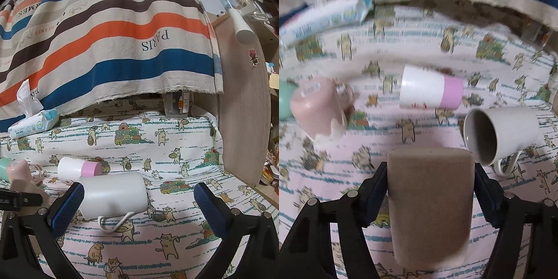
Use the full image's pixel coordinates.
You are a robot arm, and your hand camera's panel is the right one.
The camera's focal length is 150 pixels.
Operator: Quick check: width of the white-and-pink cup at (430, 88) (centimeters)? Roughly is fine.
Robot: It measures about 7 cm.
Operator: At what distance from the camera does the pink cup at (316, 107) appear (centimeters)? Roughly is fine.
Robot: Somewhere near 16 cm.
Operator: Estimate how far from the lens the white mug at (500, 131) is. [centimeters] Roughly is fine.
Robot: Looks like 17 cm.
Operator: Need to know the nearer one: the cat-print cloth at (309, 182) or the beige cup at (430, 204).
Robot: That's the beige cup.
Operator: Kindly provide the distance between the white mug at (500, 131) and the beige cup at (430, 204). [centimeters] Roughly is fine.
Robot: 13 cm
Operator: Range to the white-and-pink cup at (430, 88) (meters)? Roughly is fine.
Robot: The camera is 0.24 m from the white-and-pink cup at (430, 88).
